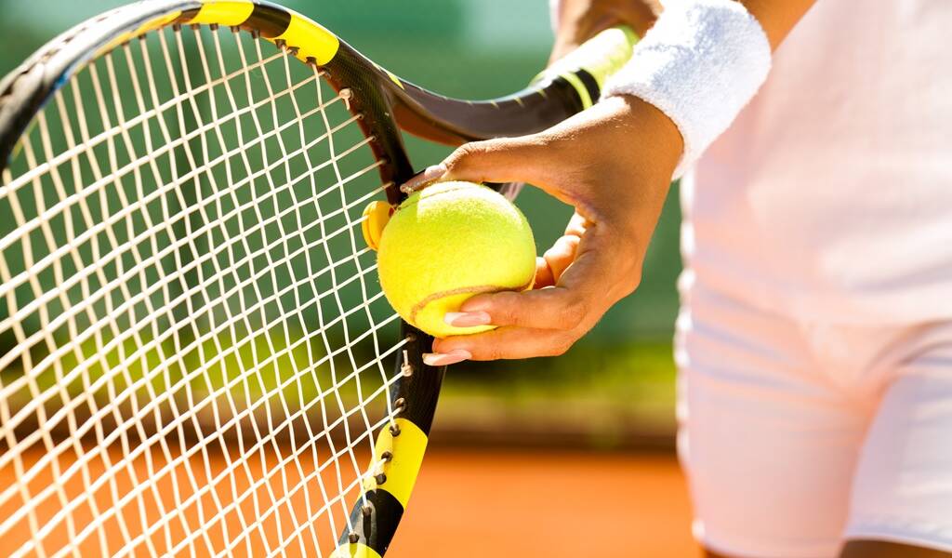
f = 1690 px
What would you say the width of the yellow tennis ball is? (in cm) 6.7 cm
